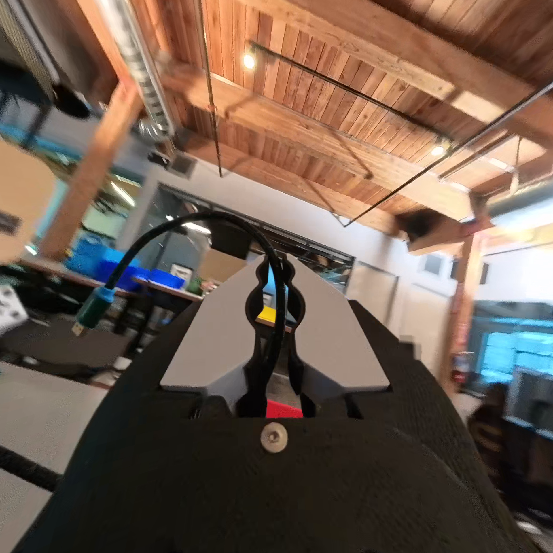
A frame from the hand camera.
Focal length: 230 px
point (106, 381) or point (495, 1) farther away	point (495, 1)
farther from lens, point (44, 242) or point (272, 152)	point (272, 152)
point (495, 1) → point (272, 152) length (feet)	8.9
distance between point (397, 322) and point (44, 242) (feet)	16.9
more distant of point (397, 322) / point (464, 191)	point (397, 322)
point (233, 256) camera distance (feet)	5.7
